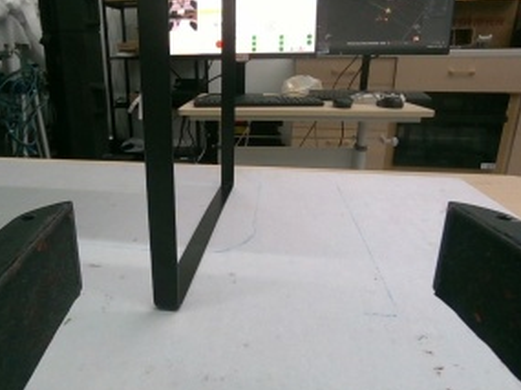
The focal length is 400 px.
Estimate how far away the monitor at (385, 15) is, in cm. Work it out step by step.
Physical span ≈ 46.8 cm
Edge pixels: (317, 15), (452, 15)
Apparent span = 452 - 317 = 135 px
Depth = focal length × physical span / apparent span = 400 × 46.8 / 135 = 138.7 cm
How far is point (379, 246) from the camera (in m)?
0.251
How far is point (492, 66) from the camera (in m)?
2.100
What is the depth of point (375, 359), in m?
0.155
